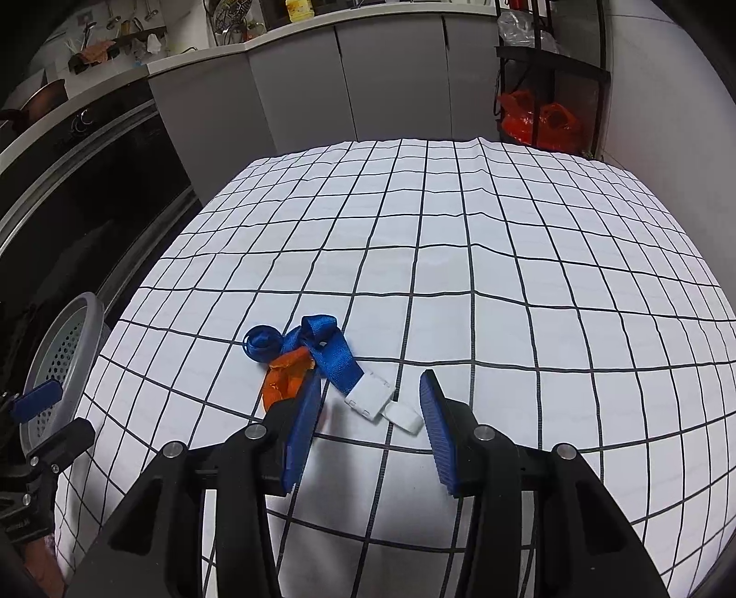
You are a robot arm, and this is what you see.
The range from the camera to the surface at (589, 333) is 13.9 centimetres.
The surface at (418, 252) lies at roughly 20.1 centimetres from the camera.
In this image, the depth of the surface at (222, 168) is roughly 72.5 centimetres.
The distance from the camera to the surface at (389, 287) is 18.5 centimetres.
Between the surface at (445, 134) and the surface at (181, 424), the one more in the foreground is the surface at (181, 424).
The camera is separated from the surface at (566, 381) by 12.5 centimetres.
